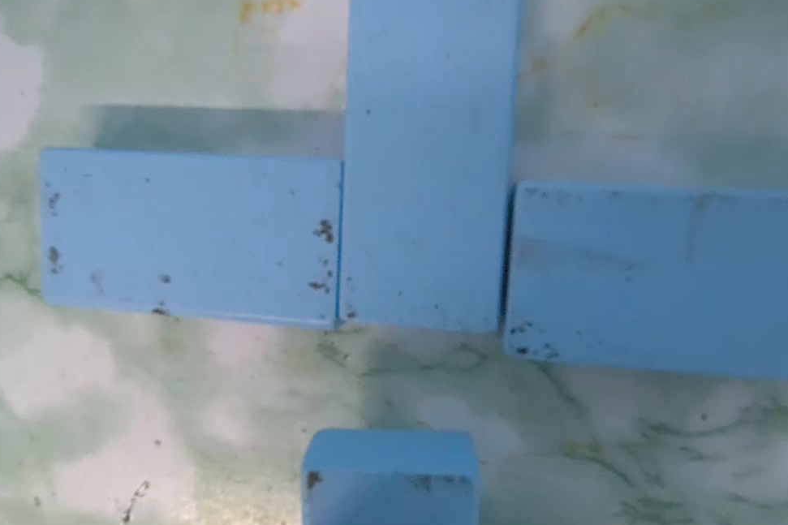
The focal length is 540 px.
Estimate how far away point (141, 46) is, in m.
0.12
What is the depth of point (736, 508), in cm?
10.8
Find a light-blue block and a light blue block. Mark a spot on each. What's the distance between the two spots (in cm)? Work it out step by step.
Light-blue block: at (731, 283), depth ~ 8.9 cm
Light blue block: at (169, 233), depth ~ 10.4 cm
Gap in the image plane ~ 9.8 cm
Depth gap = 10.4 - 8.9 = 1.5 cm
Distance = sqrt(gap in the image plane**2 + depth gap**2) = sqrt(9.8**2 + 1.5**2) = 9.9 cm
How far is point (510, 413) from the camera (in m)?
0.11
